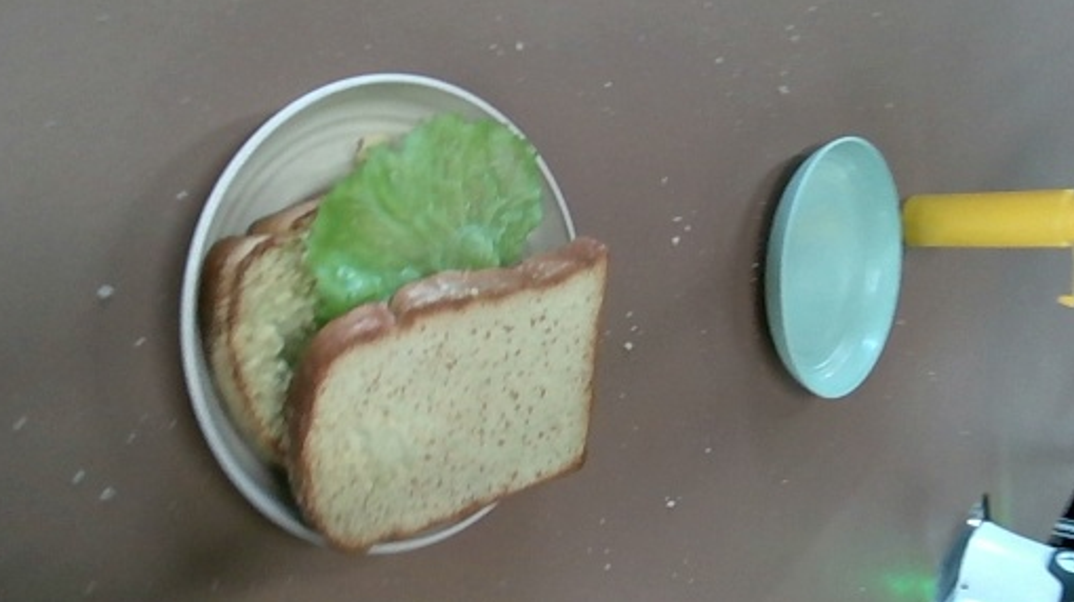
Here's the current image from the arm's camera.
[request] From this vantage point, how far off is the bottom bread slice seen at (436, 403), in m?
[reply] 0.319 m.
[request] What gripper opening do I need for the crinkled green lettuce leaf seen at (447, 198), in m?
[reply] 0.050 m.
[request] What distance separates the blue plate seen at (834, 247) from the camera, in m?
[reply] 0.645 m.
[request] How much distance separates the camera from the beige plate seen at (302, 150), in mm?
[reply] 316 mm.
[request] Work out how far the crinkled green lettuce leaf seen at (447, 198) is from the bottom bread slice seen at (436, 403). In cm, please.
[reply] 8.0 cm.
